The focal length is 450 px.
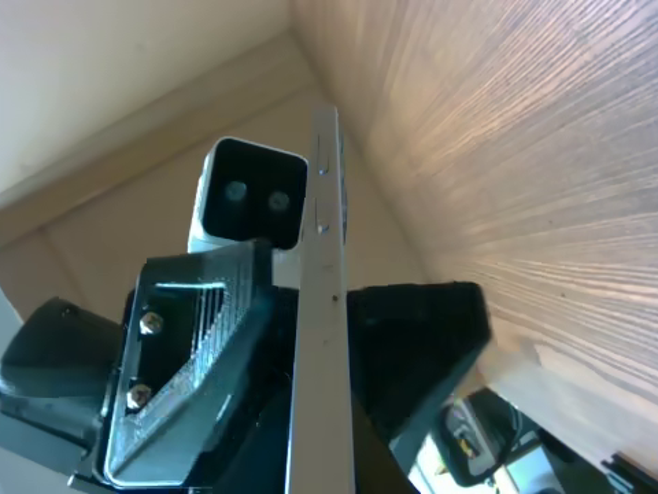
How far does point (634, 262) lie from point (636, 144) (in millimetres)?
86

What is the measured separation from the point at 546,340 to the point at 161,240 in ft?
2.199

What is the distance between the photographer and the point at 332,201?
4.22 inches

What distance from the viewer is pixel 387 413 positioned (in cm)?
12.7

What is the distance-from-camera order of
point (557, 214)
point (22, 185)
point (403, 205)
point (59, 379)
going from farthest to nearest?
point (22, 185), point (403, 205), point (557, 214), point (59, 379)

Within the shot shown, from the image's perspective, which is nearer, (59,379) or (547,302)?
(59,379)

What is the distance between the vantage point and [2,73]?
0.547 meters

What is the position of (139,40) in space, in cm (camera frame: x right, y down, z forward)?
(-27.7, -30.1, 63.6)

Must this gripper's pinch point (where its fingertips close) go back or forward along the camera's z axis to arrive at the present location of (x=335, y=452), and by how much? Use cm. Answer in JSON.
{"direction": "back", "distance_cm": 3.0}

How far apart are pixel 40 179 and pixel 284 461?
3.062 feet

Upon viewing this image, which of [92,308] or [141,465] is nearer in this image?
[141,465]

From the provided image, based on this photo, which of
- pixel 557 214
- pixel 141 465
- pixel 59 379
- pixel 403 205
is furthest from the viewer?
pixel 403 205

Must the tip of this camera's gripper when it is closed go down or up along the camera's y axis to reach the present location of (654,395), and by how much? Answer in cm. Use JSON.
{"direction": "down", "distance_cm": 7.8}

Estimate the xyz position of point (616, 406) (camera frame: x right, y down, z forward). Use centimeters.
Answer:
(26.0, 14.5, 40.6)

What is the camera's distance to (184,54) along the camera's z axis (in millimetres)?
736

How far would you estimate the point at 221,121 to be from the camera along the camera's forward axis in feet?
2.751

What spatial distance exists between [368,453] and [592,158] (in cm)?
26.5

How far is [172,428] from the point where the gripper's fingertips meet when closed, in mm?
33

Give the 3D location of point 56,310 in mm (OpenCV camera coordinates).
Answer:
(-129, 30, 206)

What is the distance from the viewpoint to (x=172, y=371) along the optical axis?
0.405 ft

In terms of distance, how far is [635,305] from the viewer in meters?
0.303

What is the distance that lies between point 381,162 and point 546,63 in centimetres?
43.9

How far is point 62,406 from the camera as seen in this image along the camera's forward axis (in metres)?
0.190

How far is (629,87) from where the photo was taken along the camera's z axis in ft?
0.716

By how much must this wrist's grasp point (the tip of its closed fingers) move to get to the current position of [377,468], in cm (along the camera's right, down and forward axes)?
(0.9, -0.4, -3.4)

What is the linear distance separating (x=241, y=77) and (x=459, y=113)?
1.867ft
